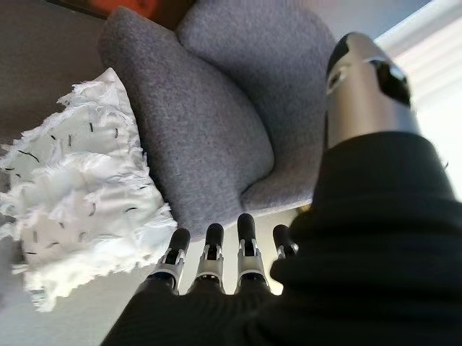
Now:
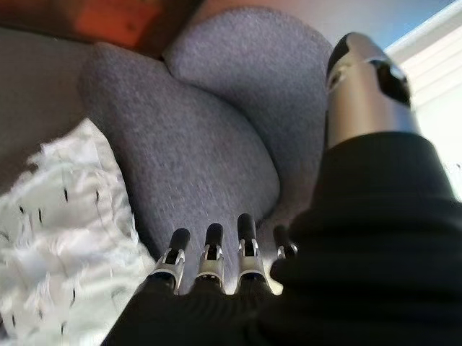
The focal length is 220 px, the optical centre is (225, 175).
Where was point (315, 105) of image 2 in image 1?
[311, 85]
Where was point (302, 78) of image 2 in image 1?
[300, 60]
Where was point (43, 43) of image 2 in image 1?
[63, 12]
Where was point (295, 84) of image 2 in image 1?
[294, 65]
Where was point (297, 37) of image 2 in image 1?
[298, 19]
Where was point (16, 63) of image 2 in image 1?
[38, 27]
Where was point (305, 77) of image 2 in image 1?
[304, 58]
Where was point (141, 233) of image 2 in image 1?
[150, 171]
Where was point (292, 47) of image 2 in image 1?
[293, 28]
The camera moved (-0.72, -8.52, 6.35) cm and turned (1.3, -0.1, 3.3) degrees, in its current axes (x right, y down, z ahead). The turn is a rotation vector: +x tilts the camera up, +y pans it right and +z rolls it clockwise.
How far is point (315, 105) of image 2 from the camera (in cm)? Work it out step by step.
Match in image 1: (311, 85)
Lens distortion: small
Without the rotation = (311, 85) rotated by (-1.3, 0.1, -3.3) degrees = (306, 86)
Shift in y = 86 - 105 = -19 px
Pixels from centre = 86 - 175 = -89 px
Depth = (focal length * move down - pixels from centre * move ahead) / shift = (220 * (-8.52) - (-89) * 6.35) / (-19) = (-1874.4 - (-565.15)) / (-19) = -1309.25 / (-19) = 68.9 cm
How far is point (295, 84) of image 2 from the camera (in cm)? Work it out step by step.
Match in image 1: (294, 65)
Lens distortion: small
Without the rotation = (294, 65) rotated by (-1.3, 0.1, -3.3) degrees = (287, 67)
Shift in y = 67 - 84 = -17 px
Pixels from centre = 67 - 175 = -108 px
Depth = (focal length * move down - pixels from centre * move ahead) / shift = (220 * (-8.52) - (-108) * 6.35) / (-17) = (-1874.4 - (-685.8)) / (-17) = -1188.6 / (-17) = 69.9 cm
